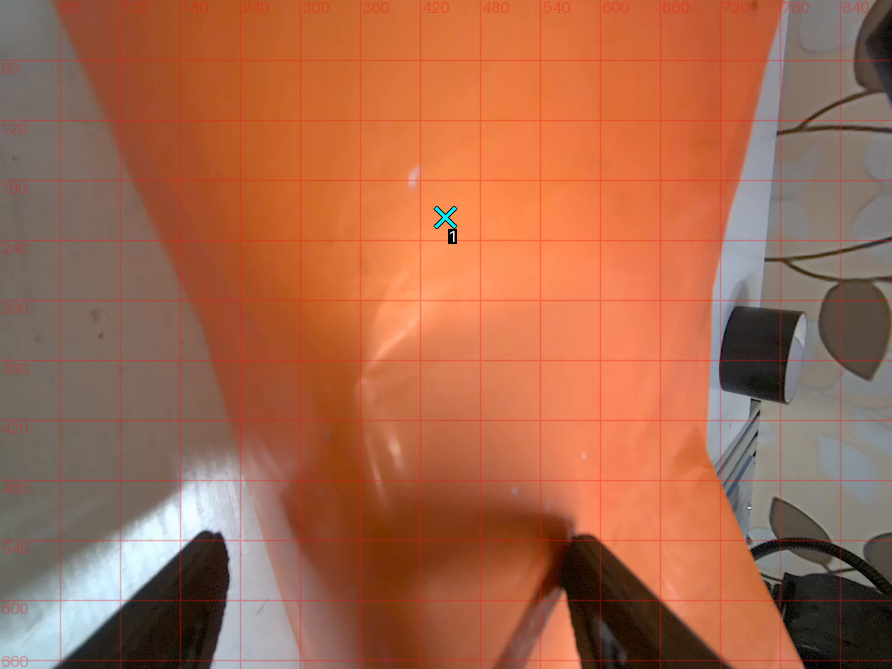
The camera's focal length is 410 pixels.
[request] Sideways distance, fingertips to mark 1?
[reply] Right 0.3 inches.
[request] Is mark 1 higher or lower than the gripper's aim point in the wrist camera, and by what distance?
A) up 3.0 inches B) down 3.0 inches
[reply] A
